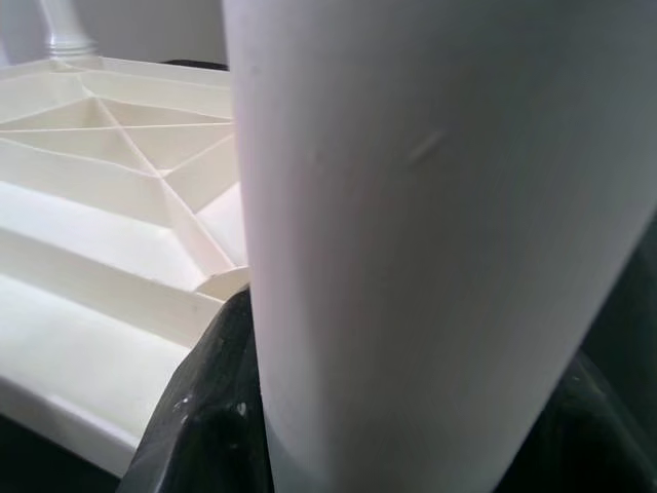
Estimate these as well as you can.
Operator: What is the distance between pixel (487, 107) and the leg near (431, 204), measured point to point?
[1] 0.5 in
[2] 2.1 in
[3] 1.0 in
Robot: 1
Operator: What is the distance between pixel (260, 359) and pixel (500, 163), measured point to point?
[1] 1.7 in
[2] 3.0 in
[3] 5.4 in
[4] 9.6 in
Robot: 1
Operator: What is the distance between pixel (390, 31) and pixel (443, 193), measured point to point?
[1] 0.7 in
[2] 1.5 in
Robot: 1
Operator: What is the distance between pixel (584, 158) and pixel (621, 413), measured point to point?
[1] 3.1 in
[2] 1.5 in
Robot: 2
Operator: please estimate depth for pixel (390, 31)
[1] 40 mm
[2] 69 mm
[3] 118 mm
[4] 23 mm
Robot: 1
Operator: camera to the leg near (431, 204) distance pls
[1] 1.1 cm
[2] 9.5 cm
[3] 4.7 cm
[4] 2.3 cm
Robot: 3
